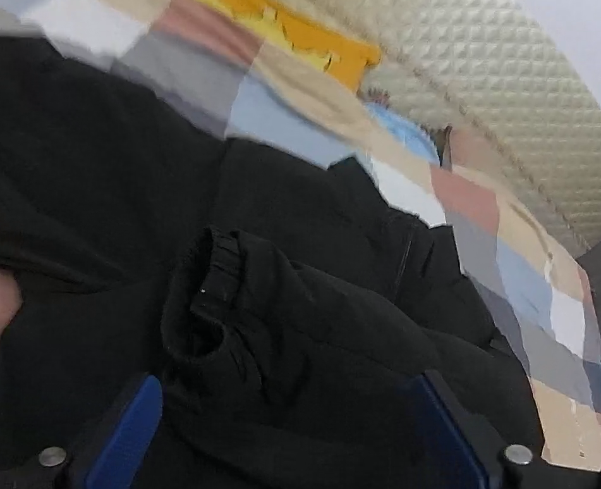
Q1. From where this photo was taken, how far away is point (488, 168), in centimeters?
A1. 94.1 cm

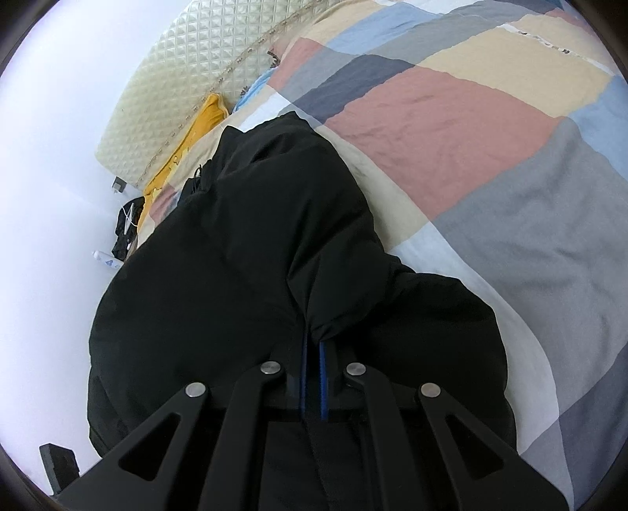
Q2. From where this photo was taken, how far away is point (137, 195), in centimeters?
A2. 117.7 cm

